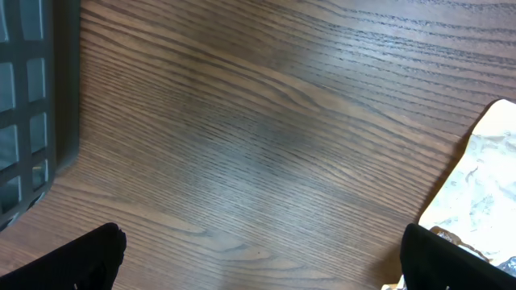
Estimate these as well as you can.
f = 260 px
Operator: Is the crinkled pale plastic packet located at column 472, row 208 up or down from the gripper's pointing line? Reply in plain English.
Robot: Go down.
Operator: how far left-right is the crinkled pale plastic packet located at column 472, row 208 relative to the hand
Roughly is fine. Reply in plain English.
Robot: 0.16 m to the right.
